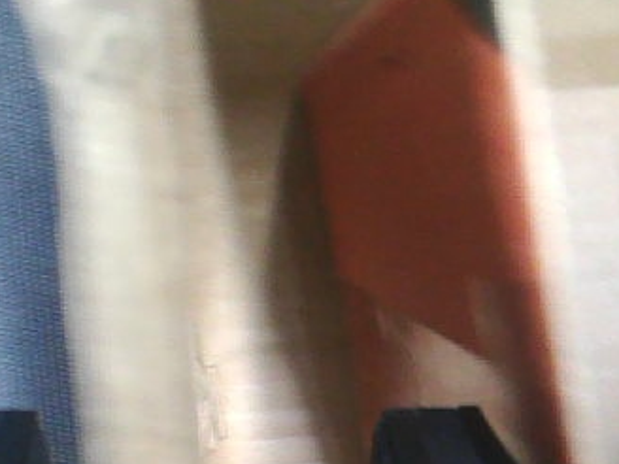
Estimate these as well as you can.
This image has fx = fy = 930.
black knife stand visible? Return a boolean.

False

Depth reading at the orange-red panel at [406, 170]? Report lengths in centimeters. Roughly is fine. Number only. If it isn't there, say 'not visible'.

16

